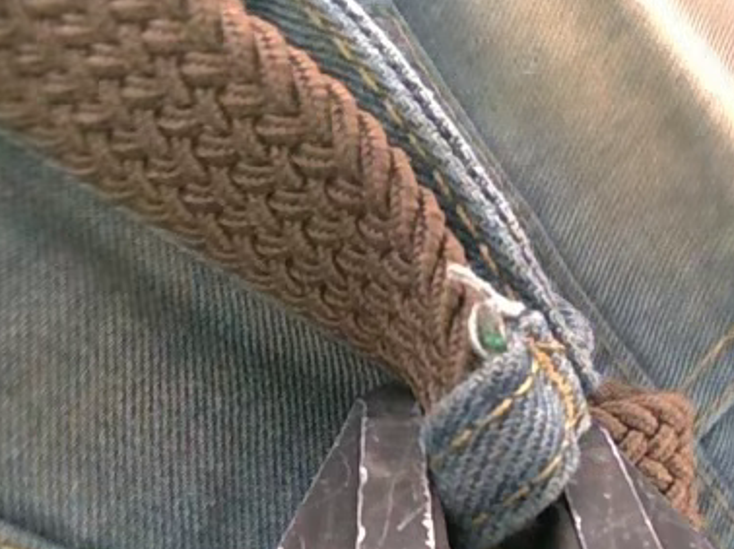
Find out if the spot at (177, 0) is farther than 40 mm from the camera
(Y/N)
Y
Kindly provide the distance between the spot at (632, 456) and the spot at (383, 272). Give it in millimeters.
37 mm
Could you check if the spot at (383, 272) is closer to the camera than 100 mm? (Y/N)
Y
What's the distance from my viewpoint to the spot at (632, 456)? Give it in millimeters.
88 mm
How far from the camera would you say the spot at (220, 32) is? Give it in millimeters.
82 mm
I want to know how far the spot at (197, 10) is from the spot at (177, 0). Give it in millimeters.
2 mm
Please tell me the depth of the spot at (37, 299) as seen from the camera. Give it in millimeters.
97 mm
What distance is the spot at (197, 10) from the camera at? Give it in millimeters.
82 mm
